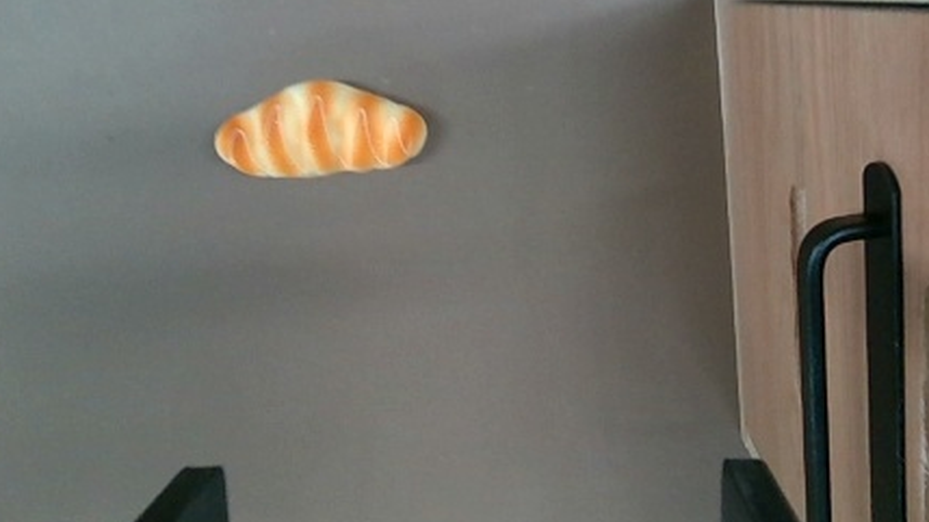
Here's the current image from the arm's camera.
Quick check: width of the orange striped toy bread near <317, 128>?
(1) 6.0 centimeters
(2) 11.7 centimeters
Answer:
(1) 6.0 centimeters
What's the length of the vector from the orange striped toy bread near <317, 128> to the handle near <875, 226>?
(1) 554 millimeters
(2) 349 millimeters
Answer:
(2) 349 millimeters
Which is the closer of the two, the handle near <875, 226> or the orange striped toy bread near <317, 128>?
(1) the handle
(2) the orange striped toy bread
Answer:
(1) the handle
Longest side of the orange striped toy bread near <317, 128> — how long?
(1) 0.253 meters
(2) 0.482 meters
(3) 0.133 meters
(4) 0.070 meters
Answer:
(3) 0.133 meters
